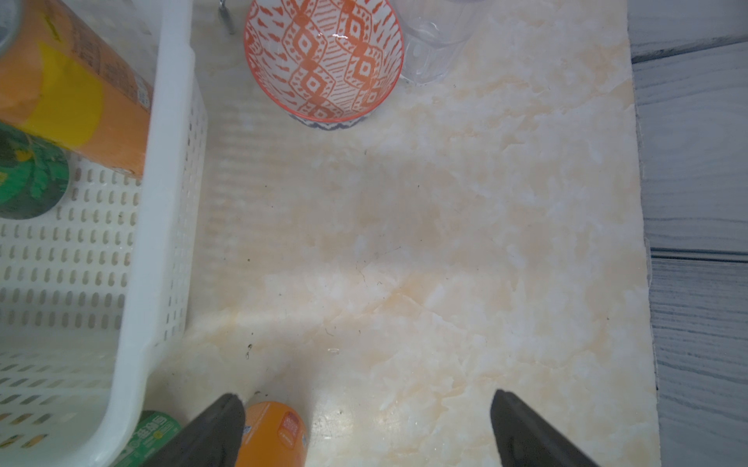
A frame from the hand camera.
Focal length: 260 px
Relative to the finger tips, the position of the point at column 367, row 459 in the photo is lower.
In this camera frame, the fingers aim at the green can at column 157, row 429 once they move down.
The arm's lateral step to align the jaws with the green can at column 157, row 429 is 15.5 centimetres to the left.
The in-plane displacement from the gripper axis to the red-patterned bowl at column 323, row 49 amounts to 4.3 centimetres to the left and 12.9 centimetres up.
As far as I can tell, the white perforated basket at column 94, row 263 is 21.1 centimetres from the camera.
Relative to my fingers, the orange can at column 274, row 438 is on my left.
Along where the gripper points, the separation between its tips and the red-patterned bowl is 21.7 centimetres.
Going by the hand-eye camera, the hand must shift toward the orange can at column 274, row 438 down.
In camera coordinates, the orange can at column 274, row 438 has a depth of 17.6 centimetres.
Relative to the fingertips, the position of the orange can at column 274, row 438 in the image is lower.
